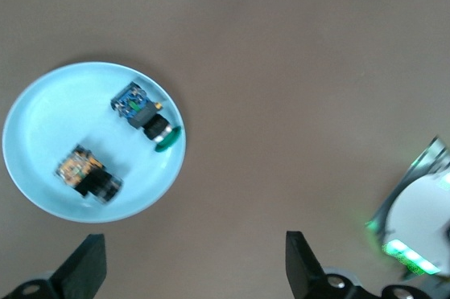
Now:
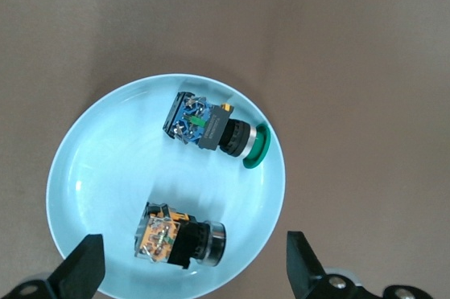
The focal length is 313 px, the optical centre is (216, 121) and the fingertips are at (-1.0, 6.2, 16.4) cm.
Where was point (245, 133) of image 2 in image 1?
[162, 127]
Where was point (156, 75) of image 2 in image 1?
[120, 65]
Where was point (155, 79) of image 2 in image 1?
[119, 67]
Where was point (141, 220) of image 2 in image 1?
[68, 154]
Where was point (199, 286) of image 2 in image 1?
[87, 214]
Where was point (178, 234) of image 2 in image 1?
[89, 173]
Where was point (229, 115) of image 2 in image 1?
[157, 111]
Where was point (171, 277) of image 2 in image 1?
[71, 200]
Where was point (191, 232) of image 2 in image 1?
[98, 175]
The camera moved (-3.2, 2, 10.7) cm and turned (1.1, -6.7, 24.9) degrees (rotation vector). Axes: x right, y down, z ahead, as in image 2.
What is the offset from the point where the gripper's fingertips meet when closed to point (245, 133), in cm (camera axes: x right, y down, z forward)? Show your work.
In image 1: (162, 127)
Lens distortion: small
With the camera's turn undone = (162, 127) rotated by (-1.1, 6.7, -24.9) degrees = (207, 147)
Disparity in x = 207 - 245 = -38 px
Pixels from centre = 207 - 216 = -9 px
Depth = (focal length · move right - pixels from centre · move ahead) / disparity = (313 · (-3.2) - (-9) · 10.7) / (-38) = (-1001.6 - (-96.3)) / (-38) = -905.3 / (-38) = 23.8 cm
Right of the camera = (x - centre x) · depth / focal length = (245 - 216) · 23.8 / 313 = 2.2 cm
Down from the camera = (y - centre y) · depth / focal length = (133 - 121) · 23.8 / 313 = 0.9 cm
Offset = (right, down, depth) - fingertips = (2.2, 0.9, 23.8) - (-1.0, 6.2, 16.4) = (3.2, -5.3, 7.4) cm
Would closing now pinch that exact spot? no
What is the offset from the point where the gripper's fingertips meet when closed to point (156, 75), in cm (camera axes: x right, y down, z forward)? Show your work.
In image 1: (120, 65)
Lens distortion: small
With the camera's turn undone = (120, 65) rotated by (-1.1, 6.7, -24.9) degrees = (145, 109)
Disparity in y = 109 - 75 = 34 px
Pixels from centre = 109 - 121 = -12 px
Depth = (focal length · move down - pixels from centre · move ahead) / disparity = (313 · 2 - (-12) · 10.7) / 34 = (626 - (-128.4)) / 34 = 754.4 / 34 = 22.2 cm
Right of the camera = (x - centre x) · depth / focal length = (156 - 216) · 22.2 / 313 = -4.3 cm
Down from the camera = (y - centre y) · depth / focal length = (75 - 121) · 22.2 / 313 = -3.3 cm
Offset = (right, down, depth) - fingertips = (-4.3, -3.3, 22.2) - (-1.0, 6.2, 16.4) = (-3.3, -9.5, 5.8) cm
Would closing now pinch that exact spot? no
